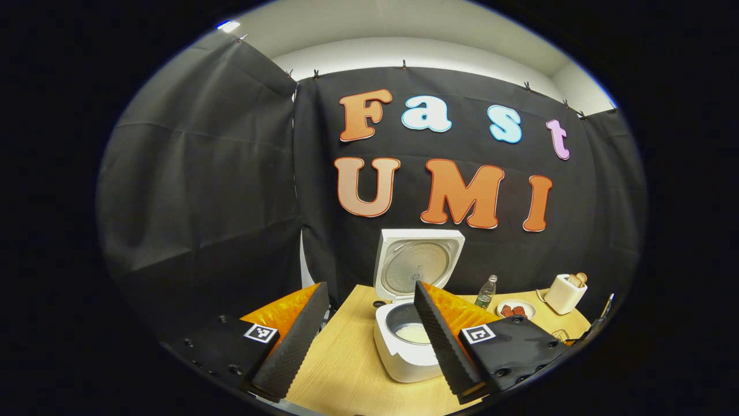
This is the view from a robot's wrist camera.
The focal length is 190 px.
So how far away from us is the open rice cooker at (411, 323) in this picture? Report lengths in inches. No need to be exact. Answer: Somewhere near 19 inches.
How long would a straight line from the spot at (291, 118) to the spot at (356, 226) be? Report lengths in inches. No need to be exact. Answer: roughly 31 inches
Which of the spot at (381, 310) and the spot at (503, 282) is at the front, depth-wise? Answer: The spot at (381, 310) is in front.
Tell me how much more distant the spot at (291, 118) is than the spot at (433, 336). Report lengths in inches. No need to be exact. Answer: Something like 31 inches.
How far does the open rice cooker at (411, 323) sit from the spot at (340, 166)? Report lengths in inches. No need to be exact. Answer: Around 32 inches, point to point.
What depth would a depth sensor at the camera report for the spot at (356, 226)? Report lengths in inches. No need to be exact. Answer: About 36 inches.
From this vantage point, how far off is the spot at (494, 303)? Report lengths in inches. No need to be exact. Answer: It's about 23 inches away.
